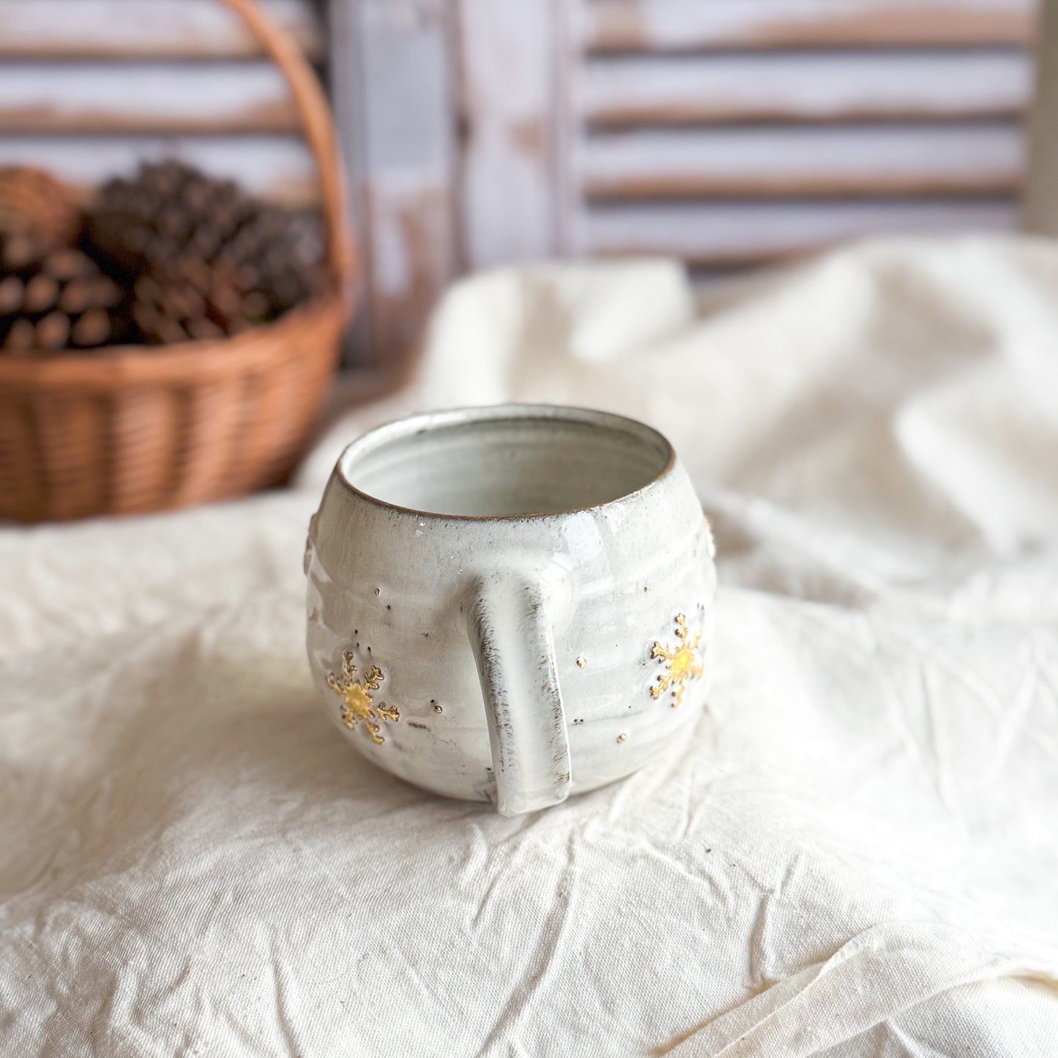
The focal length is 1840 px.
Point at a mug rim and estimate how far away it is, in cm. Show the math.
Location: (495, 416)
Endpoints: (340, 457), (673, 447)
Size in pixels = √((673 - 340)² + (457 - 447)²) = 333 px
Real size ≈ 8.7 cm
Depth = focal length × real size / size in pixels = 1840 × 8.7 / 333 = 48.1 cm
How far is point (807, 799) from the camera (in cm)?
45.4
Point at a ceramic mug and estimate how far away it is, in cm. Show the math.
Location: (511, 601)
Endpoints: (308, 601), (711, 601)
Size in pixels = 711 - 308 = 403 px
Real size ≈ 9.3 cm
Depth = focal length × real size / size in pixels = 1840 × 9.3 / 403 = 42.5 cm
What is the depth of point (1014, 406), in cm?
68.6
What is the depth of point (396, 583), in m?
0.418
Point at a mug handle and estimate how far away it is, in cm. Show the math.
Location: (520, 691)
Endpoints: (503, 570), (537, 810)
Size in pixels = √((537 - 503)² + (810 - 570)²) = 242 px
Real size ≈ 5.3 cm
Depth = focal length × real size / size in pixels = 1840 × 5.3 / 242 = 40.3 cm
